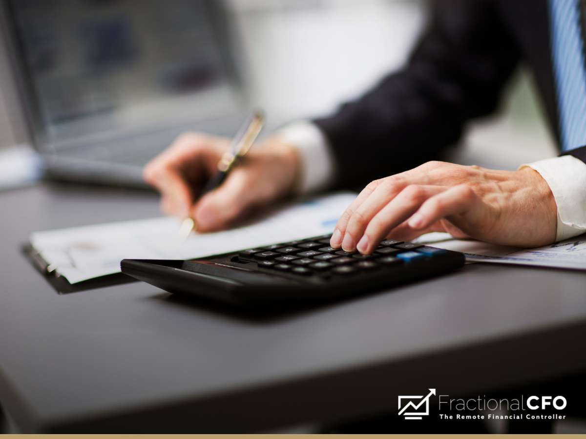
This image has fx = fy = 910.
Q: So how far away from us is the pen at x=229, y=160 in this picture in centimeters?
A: 77.3 centimeters
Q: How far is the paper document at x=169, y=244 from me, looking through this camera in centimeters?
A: 66.3 centimeters
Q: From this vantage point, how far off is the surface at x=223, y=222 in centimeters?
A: 73.4 centimeters
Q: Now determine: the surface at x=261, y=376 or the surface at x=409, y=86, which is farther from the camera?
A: the surface at x=409, y=86
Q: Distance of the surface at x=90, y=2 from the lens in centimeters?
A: 102.5 centimeters
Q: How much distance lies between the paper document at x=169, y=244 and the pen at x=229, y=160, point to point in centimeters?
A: 13.5 centimeters
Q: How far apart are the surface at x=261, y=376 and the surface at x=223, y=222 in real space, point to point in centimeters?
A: 29.5 centimeters
